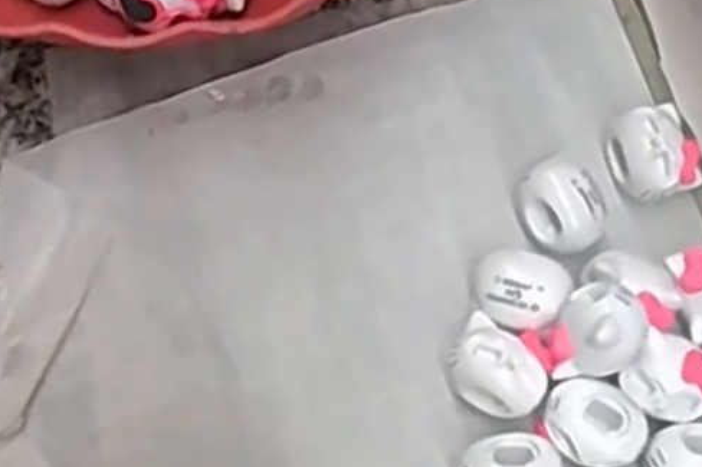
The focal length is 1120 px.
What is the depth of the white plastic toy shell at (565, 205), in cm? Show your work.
Opposite edges: (560, 156), (560, 255)
Real size ≈ 2.7 cm
Size in the image = 255 − 156 = 99 px
Depth = focal length × real size / size in the image = 1120 × 2.7 / 99 = 30.5 cm
